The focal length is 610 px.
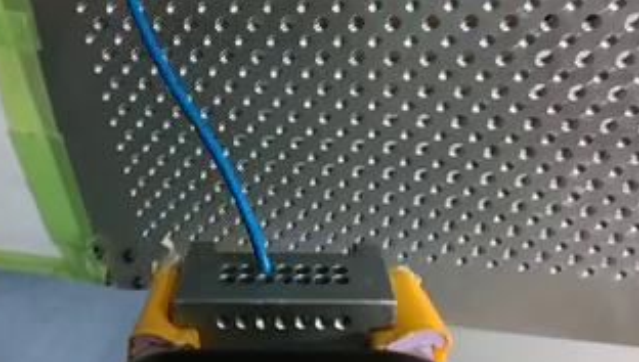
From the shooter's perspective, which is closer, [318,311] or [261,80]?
[318,311]

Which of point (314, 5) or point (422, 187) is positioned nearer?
point (314, 5)

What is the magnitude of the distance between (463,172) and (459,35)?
90 mm

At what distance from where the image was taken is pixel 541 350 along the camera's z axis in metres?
0.564

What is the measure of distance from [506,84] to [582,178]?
78 mm

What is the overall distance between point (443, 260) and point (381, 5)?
0.188 metres

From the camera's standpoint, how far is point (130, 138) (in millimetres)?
430

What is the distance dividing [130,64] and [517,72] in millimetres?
237

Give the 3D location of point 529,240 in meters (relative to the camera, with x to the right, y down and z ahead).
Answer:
(0.139, 0.040, 0.420)

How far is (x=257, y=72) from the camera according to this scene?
1.248ft

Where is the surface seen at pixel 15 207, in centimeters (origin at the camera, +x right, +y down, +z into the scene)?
(-25.2, 2.2, 49.7)

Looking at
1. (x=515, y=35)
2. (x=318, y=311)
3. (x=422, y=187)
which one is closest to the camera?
(x=318, y=311)

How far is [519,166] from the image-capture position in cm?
38.6

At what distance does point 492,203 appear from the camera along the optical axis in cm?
40.5

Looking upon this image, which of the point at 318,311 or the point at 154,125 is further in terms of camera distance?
the point at 154,125

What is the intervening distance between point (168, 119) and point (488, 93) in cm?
20.5

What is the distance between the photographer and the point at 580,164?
1.245 ft

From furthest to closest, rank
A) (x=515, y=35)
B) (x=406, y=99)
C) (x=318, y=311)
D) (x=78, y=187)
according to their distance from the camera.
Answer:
(x=78, y=187)
(x=406, y=99)
(x=515, y=35)
(x=318, y=311)

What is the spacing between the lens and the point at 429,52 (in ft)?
1.172

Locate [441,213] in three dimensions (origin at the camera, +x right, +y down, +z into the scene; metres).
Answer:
(0.081, 0.022, 0.417)

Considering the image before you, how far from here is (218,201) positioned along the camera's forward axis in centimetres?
44.8

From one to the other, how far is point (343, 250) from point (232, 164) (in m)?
0.103

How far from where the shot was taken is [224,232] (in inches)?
18.34
